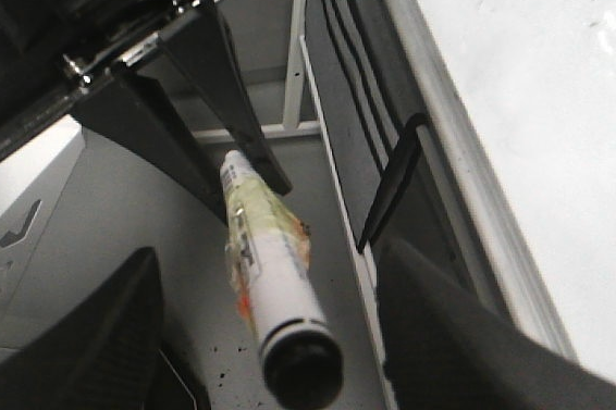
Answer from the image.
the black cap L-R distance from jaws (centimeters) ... 0.3 right
